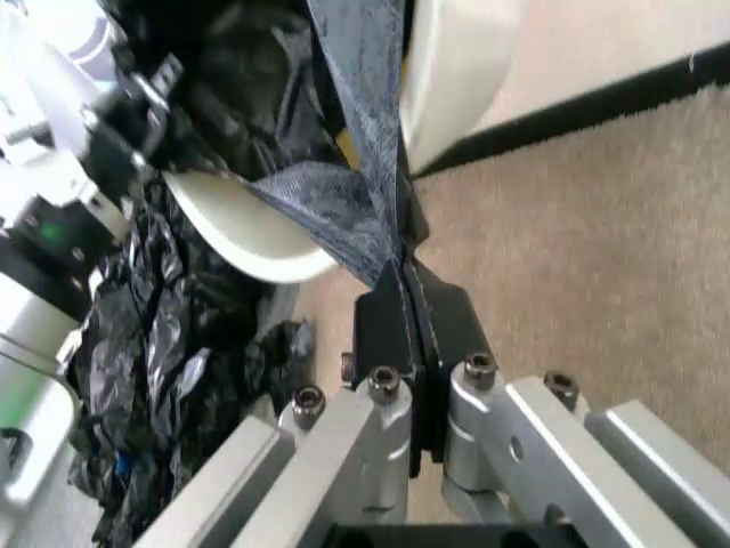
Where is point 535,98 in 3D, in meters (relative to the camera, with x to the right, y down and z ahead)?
(0.300, -0.226, 0.624)

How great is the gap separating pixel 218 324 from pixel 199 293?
7.0 centimetres

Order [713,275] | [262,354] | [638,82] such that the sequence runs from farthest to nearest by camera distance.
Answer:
[262,354], [638,82], [713,275]

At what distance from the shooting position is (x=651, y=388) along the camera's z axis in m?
0.447

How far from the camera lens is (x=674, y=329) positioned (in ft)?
1.490

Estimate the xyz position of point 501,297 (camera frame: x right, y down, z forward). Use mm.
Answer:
(235, 26, 610)

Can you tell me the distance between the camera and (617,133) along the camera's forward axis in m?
0.589

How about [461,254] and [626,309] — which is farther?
[461,254]

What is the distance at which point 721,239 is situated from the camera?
0.459 m

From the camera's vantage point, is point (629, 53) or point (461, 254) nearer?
point (629, 53)

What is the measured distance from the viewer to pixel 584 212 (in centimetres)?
57.7

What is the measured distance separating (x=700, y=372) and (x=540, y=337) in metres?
0.179

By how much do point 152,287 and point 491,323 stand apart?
29.95 inches

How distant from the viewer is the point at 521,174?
672mm

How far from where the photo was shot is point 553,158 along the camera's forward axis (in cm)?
64.6

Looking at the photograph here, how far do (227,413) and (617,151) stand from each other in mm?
829

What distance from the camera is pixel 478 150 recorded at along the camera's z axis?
730mm

